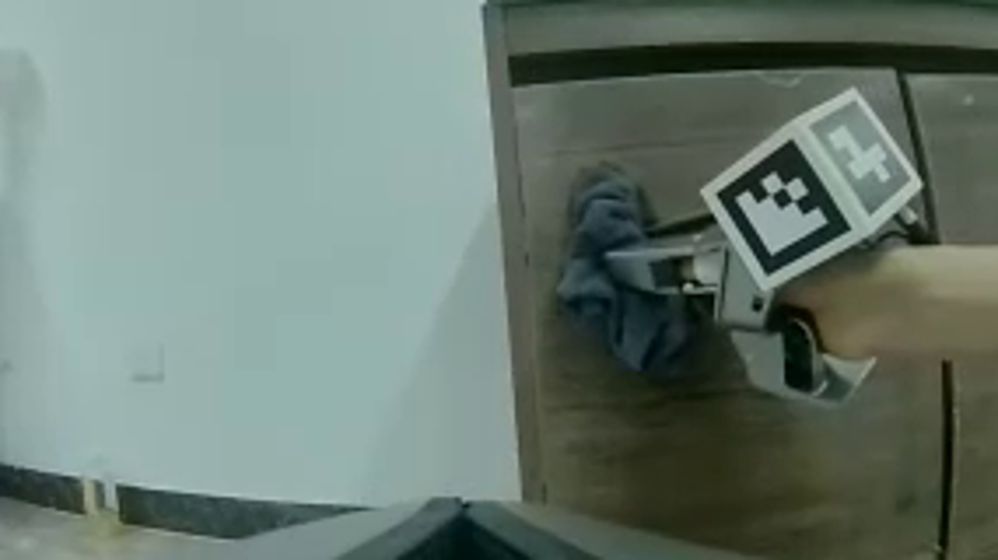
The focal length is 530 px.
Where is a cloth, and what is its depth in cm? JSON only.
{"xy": [649, 330], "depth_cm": 34.8}
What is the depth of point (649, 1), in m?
0.411
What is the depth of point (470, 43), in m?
0.978
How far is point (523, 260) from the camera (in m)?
0.402
